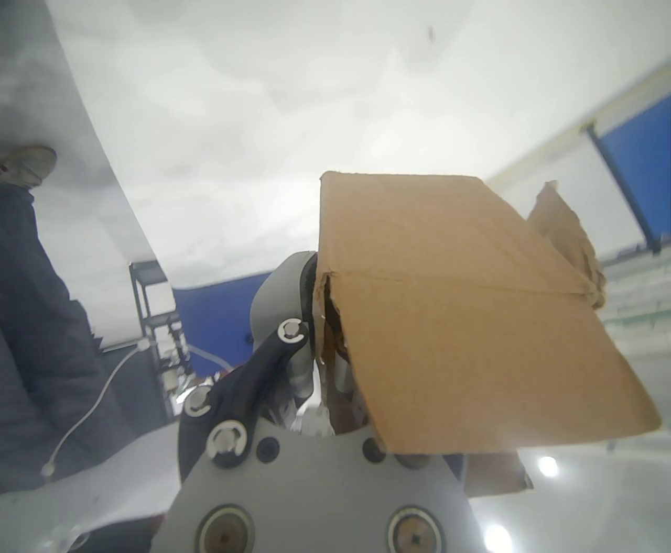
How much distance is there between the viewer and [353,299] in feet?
0.24

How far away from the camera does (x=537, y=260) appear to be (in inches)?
3.44

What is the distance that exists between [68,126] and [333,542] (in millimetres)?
1211

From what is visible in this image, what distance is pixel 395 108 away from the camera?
22.6 centimetres

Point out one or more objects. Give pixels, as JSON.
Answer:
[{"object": "carton", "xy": [461, 323]}]

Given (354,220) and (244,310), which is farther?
(244,310)

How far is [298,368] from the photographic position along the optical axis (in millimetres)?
83

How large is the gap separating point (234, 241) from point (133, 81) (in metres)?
0.26

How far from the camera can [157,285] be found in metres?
1.91

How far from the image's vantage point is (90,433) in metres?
0.60

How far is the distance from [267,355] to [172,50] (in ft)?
0.53

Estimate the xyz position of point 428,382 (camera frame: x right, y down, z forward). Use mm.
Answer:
(26, 27, 63)

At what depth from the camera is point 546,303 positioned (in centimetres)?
7.7

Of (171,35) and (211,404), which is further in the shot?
(171,35)

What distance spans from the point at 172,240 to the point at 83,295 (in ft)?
7.62

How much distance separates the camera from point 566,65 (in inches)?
9.05

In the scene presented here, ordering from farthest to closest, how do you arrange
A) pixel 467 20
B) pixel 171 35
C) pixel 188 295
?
pixel 188 295, pixel 467 20, pixel 171 35

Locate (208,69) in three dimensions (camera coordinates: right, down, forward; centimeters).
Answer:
(-6.9, -12.0, 13.9)
